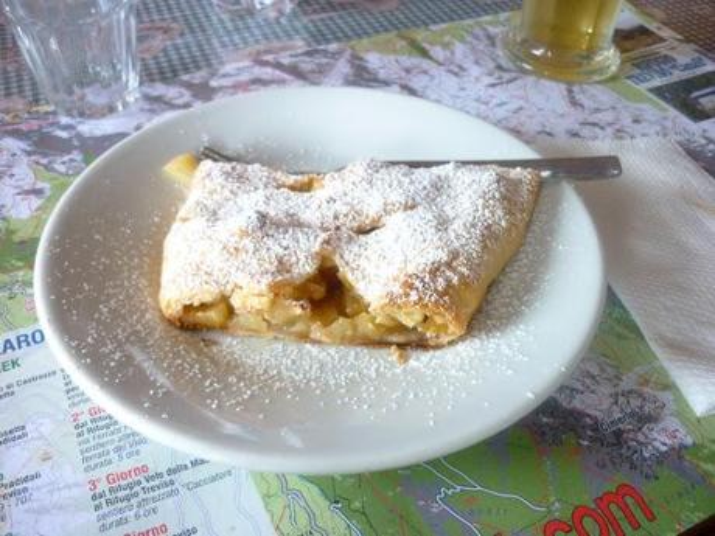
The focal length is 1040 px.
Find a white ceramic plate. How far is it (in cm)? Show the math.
Position in the image: (305, 378)
Opposite edges: (39, 280), (594, 322)
Span in the image = sqrt((594 - 39)^2 + (322 - 280)^2) = 557 px
True span ≈ 20.8 cm
Depth = focal length * true span / span in the image = 1040 * 20.8 / 557 = 38.8 cm
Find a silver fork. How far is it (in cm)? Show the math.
Position in the image: (538, 165)
Opposite edges: (199, 156), (622, 171)
Span in the image = sqrt((622 - 199)^2 + (171 - 156)^2) = 423 px
True span ≈ 19.4 cm
Depth = focal length * true span / span in the image = 1040 * 19.4 / 423 = 47.7 cm
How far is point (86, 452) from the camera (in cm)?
38.9
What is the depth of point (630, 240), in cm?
47.1
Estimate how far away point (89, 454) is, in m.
0.39
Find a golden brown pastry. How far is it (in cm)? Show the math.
Position in the image: (342, 250)
Opposite edges: (162, 266), (523, 235)
Span in the image = sqrt((523 - 162)^2 + (266 - 235)^2) = 362 px
True span ≈ 14.5 cm
Depth = focal length * true span / span in the image = 1040 * 14.5 / 362 = 41.7 cm
